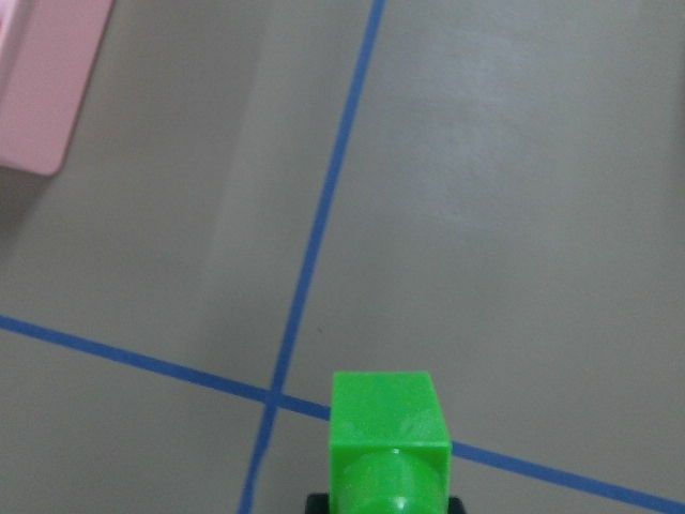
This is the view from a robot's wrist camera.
How far back from the lens is the spot at (252,277)? Roughly is fine.
Answer: 38cm
What's the 3D distance the spot at (30,160) to the spot at (490,206)? Roughly is fine.
Answer: 35cm
Report the depth value at the spot at (30,160). Roughly is fine.
Answer: 37cm
I'd like the distance from the camera to the spot at (66,211). Roughly is fine.
Answer: 40cm
Range to the spot at (234,392)? Roughly is fine.
Answer: 37cm
